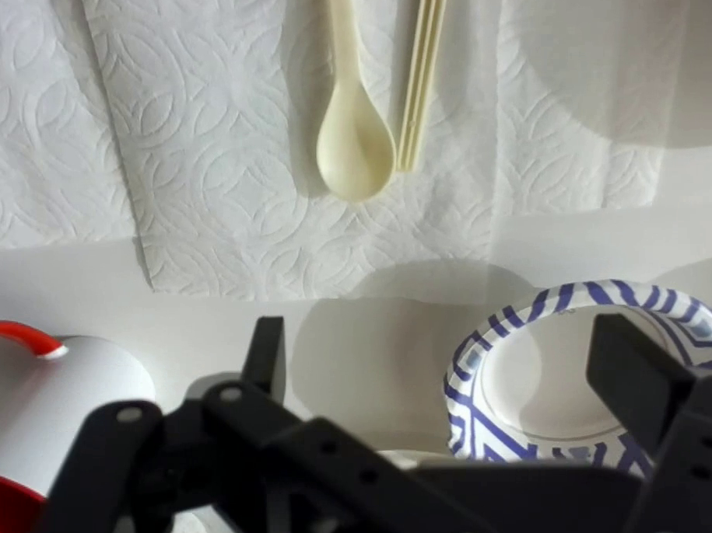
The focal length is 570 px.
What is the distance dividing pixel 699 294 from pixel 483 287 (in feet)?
0.350

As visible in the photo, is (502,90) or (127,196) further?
(127,196)

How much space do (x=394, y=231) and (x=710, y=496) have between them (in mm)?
215

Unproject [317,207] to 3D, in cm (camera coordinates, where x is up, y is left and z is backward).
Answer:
(2.9, 1.9, -28.4)

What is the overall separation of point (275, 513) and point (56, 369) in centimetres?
26.0

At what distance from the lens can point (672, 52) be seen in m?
0.241

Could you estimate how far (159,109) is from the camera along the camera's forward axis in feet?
0.866

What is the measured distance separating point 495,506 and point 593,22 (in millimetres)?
216

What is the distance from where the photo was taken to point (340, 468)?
0.087 meters

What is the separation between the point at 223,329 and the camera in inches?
12.89

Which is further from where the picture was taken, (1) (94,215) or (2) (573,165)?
(1) (94,215)

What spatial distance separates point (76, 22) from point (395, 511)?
26.0 centimetres

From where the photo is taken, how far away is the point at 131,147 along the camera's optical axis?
0.276 meters

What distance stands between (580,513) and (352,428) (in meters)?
0.283

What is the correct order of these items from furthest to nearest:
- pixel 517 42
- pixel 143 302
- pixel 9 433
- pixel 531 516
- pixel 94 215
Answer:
pixel 143 302, pixel 94 215, pixel 9 433, pixel 517 42, pixel 531 516

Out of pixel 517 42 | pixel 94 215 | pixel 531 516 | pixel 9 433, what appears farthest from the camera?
pixel 94 215

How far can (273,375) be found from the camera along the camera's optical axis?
5.02 inches

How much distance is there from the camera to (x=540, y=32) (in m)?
0.239

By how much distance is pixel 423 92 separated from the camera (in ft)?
0.825

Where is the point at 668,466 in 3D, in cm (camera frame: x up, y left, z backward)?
(-3.0, -4.7, -8.8)

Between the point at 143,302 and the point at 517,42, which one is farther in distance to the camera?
the point at 143,302

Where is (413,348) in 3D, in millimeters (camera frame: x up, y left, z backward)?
(-47, -32, -325)

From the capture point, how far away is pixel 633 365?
140mm
